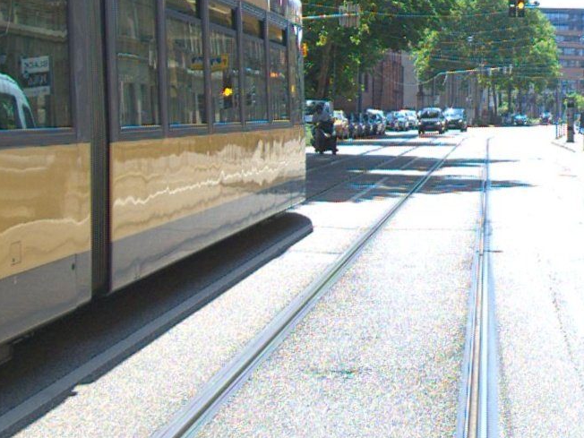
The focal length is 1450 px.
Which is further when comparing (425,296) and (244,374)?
(425,296)

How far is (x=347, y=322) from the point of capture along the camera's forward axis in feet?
35.5

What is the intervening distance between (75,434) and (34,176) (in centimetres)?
162

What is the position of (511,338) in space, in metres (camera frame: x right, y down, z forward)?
(1.51, 0.79, 9.98)

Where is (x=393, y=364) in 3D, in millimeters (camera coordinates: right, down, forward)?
(635, 862, 9133)

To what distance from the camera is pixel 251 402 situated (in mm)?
7949

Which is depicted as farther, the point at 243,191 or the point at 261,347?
the point at 243,191

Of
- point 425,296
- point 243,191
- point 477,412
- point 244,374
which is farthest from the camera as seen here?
point 243,191

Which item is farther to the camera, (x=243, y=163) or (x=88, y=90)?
(x=243, y=163)

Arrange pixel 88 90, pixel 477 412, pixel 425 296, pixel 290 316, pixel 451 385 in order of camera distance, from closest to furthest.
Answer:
pixel 477 412 → pixel 451 385 → pixel 88 90 → pixel 290 316 → pixel 425 296

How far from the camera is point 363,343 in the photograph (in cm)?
986

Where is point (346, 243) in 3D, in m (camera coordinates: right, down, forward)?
(0.64, 0.28, 17.24)

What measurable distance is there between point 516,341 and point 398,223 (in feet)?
34.4

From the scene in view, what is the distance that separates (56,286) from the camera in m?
8.60

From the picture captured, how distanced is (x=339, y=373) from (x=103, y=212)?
2018 mm

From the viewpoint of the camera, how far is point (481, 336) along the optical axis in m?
10.3

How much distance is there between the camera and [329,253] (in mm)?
16093

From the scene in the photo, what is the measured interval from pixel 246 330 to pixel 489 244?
6.94 meters

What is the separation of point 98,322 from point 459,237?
8.04m

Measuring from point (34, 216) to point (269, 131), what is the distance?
8.45m

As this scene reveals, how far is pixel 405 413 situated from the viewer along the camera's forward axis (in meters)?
7.50

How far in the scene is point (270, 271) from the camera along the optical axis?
1396 centimetres

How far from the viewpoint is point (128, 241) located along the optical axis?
1038 centimetres
